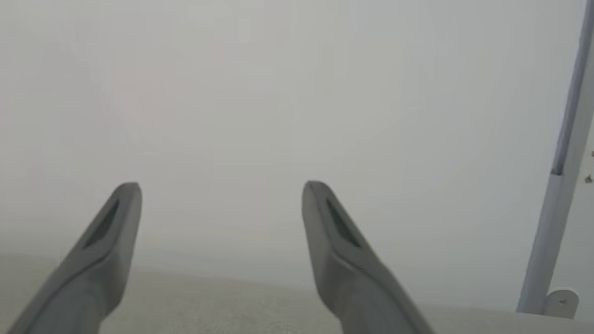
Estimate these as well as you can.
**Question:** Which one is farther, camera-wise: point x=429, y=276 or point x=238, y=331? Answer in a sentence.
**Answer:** Of point x=429, y=276 and point x=238, y=331, the camera is farther from point x=429, y=276.

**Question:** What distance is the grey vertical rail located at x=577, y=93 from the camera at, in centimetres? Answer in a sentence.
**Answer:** The estimated depth of the grey vertical rail located at x=577, y=93 from the camera is 54.5 cm.

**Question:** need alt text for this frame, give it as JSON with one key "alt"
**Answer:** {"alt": "Wrist camera view of two gripper fingers in front of a plain pale surface, with an upright strip at the right edge"}

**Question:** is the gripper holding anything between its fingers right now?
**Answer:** No, nothing held.

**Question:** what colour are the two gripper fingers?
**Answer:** The gripper fingers are grey.

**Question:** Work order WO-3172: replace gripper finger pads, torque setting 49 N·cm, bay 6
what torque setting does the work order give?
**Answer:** 49 N·cm

